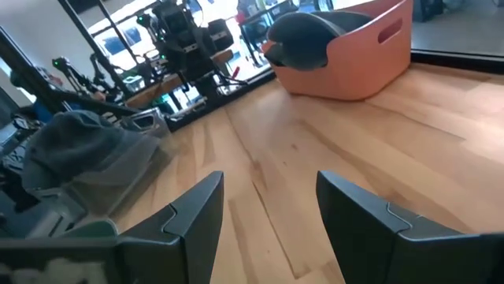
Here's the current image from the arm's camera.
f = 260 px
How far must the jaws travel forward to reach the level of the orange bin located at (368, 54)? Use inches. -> 12.3 in
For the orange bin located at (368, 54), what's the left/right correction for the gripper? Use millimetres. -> right 167 mm
